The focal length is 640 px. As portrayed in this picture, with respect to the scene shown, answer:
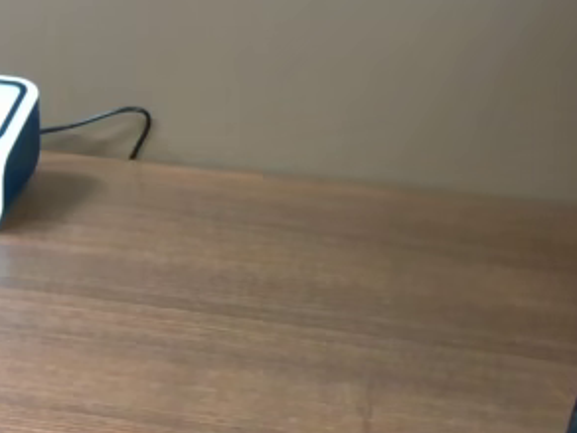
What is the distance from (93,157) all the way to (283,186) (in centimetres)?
19.3

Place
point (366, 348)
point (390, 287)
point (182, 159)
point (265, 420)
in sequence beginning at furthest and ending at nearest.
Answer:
1. point (182, 159)
2. point (390, 287)
3. point (366, 348)
4. point (265, 420)

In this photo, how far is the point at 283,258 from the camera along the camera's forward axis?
1.635ft

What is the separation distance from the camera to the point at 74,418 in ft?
1.086

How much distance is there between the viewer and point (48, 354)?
0.369 m

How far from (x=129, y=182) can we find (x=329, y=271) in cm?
21.1

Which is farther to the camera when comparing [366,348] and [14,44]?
[14,44]

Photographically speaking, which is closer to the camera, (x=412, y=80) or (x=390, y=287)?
(x=390, y=287)

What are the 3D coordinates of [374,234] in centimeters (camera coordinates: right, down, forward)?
(7.2, 1.4, 55.0)

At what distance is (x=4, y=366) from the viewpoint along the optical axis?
356mm

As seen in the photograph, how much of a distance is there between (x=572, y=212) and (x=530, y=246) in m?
0.101

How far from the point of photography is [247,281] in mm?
461

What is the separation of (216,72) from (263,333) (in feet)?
0.926

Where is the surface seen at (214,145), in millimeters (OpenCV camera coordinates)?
(-74, -71, 628)

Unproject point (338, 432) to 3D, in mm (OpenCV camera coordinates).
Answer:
(26, 114, 347)

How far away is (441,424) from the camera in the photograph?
362 millimetres

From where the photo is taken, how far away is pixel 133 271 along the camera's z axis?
0.456m

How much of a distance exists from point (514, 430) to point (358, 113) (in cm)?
33.4

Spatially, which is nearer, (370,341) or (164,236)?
(370,341)

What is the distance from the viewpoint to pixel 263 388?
369 mm

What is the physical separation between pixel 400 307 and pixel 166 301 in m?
0.162

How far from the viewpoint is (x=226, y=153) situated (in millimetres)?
632

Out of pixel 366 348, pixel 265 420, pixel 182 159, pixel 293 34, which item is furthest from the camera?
pixel 182 159
